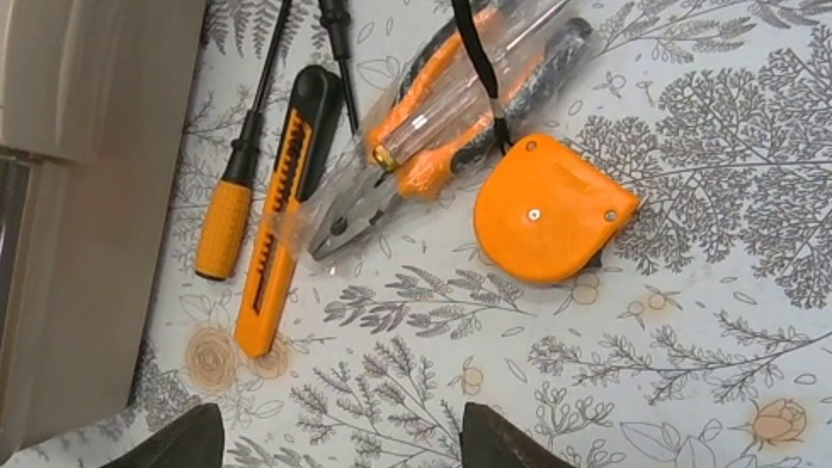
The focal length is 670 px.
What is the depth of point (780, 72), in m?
0.261
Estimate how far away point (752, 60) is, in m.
0.265
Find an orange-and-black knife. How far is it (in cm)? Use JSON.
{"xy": [313, 114], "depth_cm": 34.2}
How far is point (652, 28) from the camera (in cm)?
28.1
